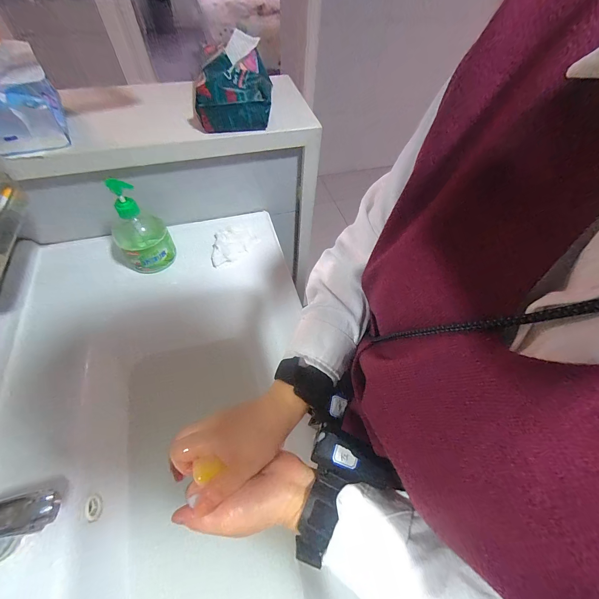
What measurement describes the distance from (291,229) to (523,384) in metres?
0.621

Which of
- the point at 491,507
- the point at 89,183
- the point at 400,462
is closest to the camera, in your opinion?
the point at 491,507

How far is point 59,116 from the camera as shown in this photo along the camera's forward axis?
16.77 inches

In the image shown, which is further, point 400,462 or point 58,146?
point 58,146

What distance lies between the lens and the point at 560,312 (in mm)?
128

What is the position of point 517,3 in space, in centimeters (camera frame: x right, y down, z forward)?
(12.6, -17.1, 16.3)

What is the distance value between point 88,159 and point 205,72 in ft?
0.761

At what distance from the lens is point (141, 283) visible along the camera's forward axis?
1.747ft

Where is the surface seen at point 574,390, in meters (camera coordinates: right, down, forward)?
(0.117, 0.039, 0.120)

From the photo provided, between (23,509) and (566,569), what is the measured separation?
36.6 centimetres

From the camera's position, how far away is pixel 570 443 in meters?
0.123

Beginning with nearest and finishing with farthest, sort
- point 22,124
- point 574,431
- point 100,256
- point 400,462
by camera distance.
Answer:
point 574,431 < point 400,462 < point 22,124 < point 100,256

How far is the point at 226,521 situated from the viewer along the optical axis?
0.773ft

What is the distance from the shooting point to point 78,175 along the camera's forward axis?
1.462ft

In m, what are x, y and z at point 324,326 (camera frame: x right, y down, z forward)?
(0.028, 0.030, 0.307)

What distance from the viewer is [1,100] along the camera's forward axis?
1.193ft

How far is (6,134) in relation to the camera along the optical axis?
395mm

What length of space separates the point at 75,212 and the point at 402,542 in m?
0.662

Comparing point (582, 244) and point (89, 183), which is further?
point (89, 183)

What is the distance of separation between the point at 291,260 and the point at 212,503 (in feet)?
1.936

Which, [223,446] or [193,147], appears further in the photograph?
[193,147]

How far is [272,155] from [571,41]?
0.447 m

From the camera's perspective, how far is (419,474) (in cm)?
18.1
